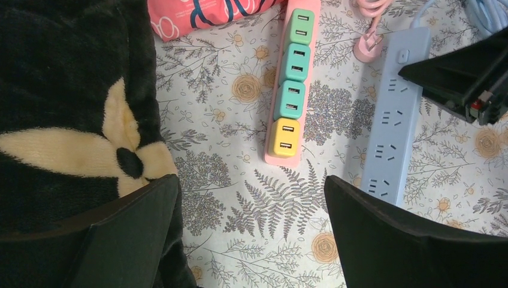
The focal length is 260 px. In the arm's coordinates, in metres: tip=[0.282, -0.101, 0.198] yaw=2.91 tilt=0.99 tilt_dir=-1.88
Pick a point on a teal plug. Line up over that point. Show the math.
Teal plug: at (290, 98)
Where the gripper would land: (237, 177)
Error right in the picture ~ 0.053 m
Error up in the picture ~ 0.084 m
Picture right, in the arm's axes = (cos(yaw), sin(yaw)) = (cos(2.91), sin(2.91)) = (-0.973, 0.230)
Picture up, in the arm's axes = (-sin(yaw), cos(yaw)) = (-0.230, -0.973)
Move = error right * picture right + error up * picture up = 0.053 * (-0.973, 0.230) + 0.084 * (-0.230, -0.973) = (-0.071, -0.070) m
New position = tip + move = (0.282, -0.101) + (-0.071, -0.070) = (0.211, -0.171) m
Length of the move = sqrt((-0.071)**2 + (-0.070)**2) = 0.100 m
Lined up before the move (within 0.02 m)? 0.100 >= 0.02, so no
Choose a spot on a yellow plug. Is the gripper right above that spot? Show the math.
Yellow plug: at (284, 135)
Where the gripper would land: (237, 177)
Error right in the picture ~ 0.047 m
Error up in the picture ~ 0.045 m
Picture right, in the arm's axes = (cos(yaw), sin(yaw)) = (cos(2.91), sin(2.91)) = (-0.973, 0.230)
Picture up, in the arm's axes = (-sin(yaw), cos(yaw)) = (-0.230, -0.973)
Move = error right * picture right + error up * picture up = 0.047 * (-0.973, 0.230) + 0.045 * (-0.230, -0.973) = (-0.056, -0.033) m
New position = tip + move = (0.282, -0.101) + (-0.056, -0.033) = (0.226, -0.134) m
Length of the move = sqrt((-0.056)**2 + (-0.033)**2) = 0.065 m
Lined up (within 0.02 m)? 0.065 >= 0.02, so no
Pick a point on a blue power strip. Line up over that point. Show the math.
Blue power strip: at (399, 95)
Where the gripper would land: (237, 177)
Error right in the picture ~ 0.194 m
Error up in the picture ~ 0.099 m
Picture right, in the arm's axes = (cos(yaw), sin(yaw)) = (cos(2.91), sin(2.91)) = (-0.973, 0.230)
Picture up, in the arm's axes = (-sin(yaw), cos(yaw)) = (-0.230, -0.973)
Move = error right * picture right + error up * picture up = 0.194 * (-0.973, 0.230) + 0.099 * (-0.230, -0.973) = (-0.212, -0.052) m
New position = tip + move = (0.282, -0.101) + (-0.212, -0.052) = (0.070, -0.153) m
Length of the move = sqrt((-0.212)**2 + (-0.052)**2) = 0.218 m
Lined up before the move (within 0.02 m)? 0.218 >= 0.02, so no
